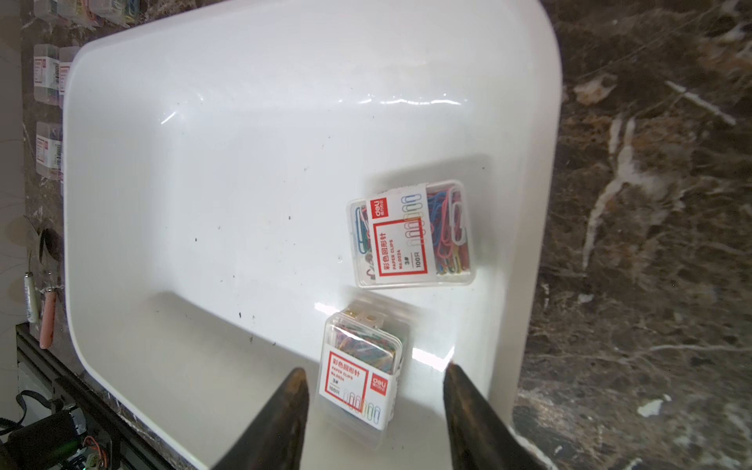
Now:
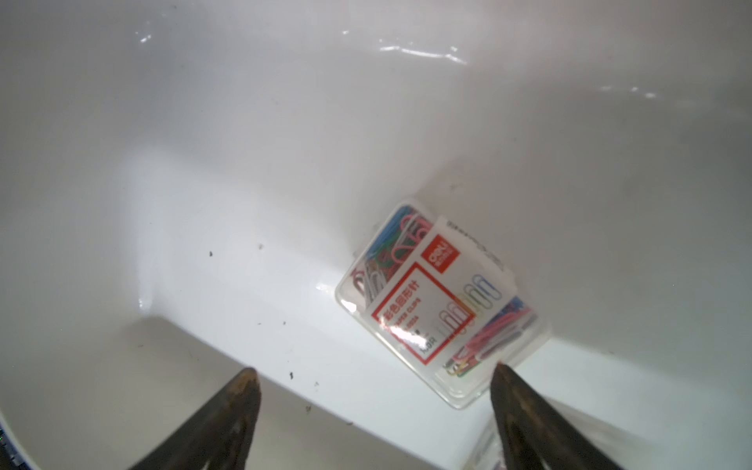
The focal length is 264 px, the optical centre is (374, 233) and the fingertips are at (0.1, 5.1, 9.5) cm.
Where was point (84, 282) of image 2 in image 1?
[124, 262]
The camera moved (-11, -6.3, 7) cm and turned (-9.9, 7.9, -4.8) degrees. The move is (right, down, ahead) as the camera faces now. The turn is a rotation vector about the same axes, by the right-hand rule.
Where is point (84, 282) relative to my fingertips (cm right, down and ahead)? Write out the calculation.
Same point in image 1: (124, 262)
Lens distortion: small
With the camera's turn undone = (124, 262) rotated by (9.9, -7.9, 4.8) degrees = (43, 191)
Shift in y = 191 − 282 = -91 px
Pixels from centre = 191 − 233 = -42 px
Depth = (focal length × move down − pixels from centre × move ahead) ÷ shift = (264 × (-6.3) − (-42) × 7) ÷ (-91) = (-1663.2 − (-294)) ÷ (-91) = -1369.2 ÷ (-91) = 15.0 cm
Right of the camera ≈ -16.6 cm
Down from the camera ≈ 2.6 cm
From the fingertips = (right, down, depth) − fingertips = (-16.6, 2.6, 15.0) − (0.1, 5.1, 9.5) = (-16.7, -2.5, 5.5) cm
Is that point where the fingertips would close? no
